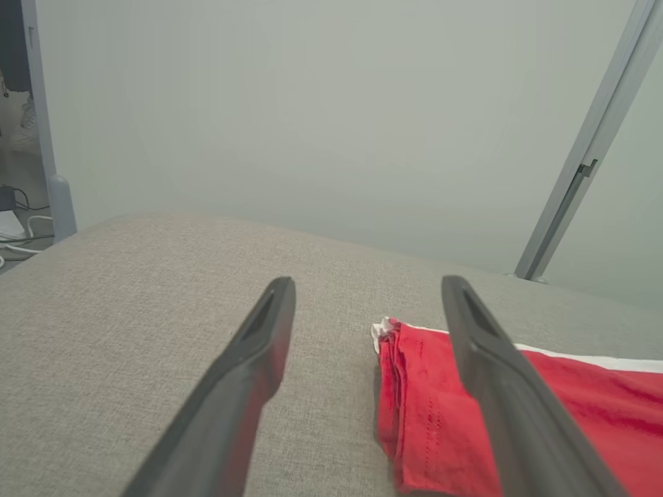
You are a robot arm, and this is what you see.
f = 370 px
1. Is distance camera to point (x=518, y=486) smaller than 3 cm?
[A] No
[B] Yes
A
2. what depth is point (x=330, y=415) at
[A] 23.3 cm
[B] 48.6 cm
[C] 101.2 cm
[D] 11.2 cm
A
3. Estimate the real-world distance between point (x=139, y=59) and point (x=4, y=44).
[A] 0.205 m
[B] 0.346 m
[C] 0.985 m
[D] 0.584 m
C
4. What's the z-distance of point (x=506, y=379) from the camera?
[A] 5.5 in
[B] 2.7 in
B
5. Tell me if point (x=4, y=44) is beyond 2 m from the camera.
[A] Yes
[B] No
B
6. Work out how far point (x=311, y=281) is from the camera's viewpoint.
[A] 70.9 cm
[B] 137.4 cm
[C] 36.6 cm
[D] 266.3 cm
C
